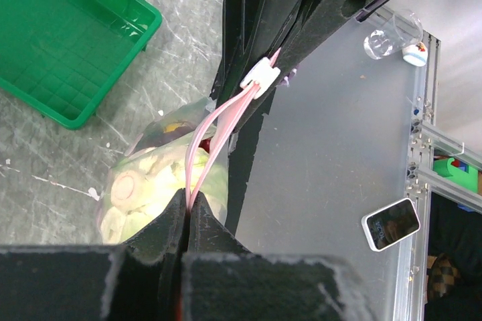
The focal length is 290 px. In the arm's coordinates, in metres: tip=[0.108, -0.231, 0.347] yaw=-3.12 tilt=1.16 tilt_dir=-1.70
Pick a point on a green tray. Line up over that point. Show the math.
Green tray: pixel (51, 48)
Going straight down, the gripper lands at: (134, 223)
Error right in the picture ~ -0.151 m
Error up in the picture ~ 0.275 m
Picture right, in the arm's axes = (cos(yaw), sin(yaw)) = (cos(-3.12), sin(-3.12)) = (-1.000, -0.022)
Picture up, in the arm's axes = (-sin(yaw), cos(yaw)) = (0.022, -1.000)
Move = error right * picture right + error up * picture up = -0.151 * (-1.000, -0.022) + 0.275 * (0.022, -1.000) = (0.157, -0.272) m
New position = tip + move = (0.108, -0.231) + (0.157, -0.272) = (0.265, -0.503) m
Length of the move = sqrt(0.157**2 + (-0.272)**2) = 0.314 m
Lined up before the move (within 0.02 m)? 0.314 >= 0.02, so no
